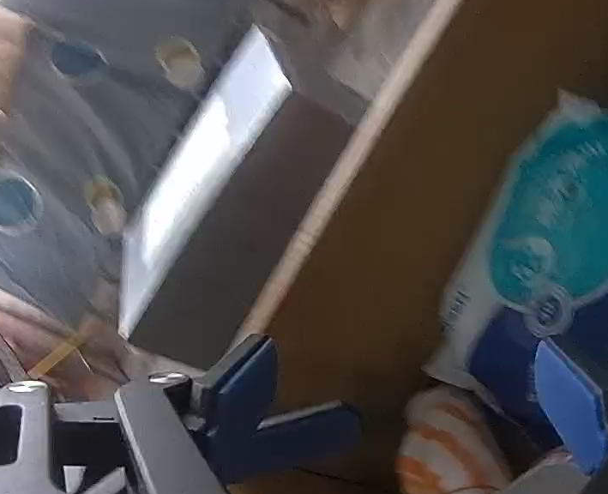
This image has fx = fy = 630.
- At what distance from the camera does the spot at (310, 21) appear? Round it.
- 2.2 m.
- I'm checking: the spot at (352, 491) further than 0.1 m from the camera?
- yes
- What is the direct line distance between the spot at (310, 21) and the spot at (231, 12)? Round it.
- That's roughly 0.3 m.
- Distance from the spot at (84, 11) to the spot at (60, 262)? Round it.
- Roughly 0.9 m.
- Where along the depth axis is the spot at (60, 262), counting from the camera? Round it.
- The camera is 2.4 m from the spot at (60, 262).
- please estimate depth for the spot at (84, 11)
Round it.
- Roughly 2.1 m.
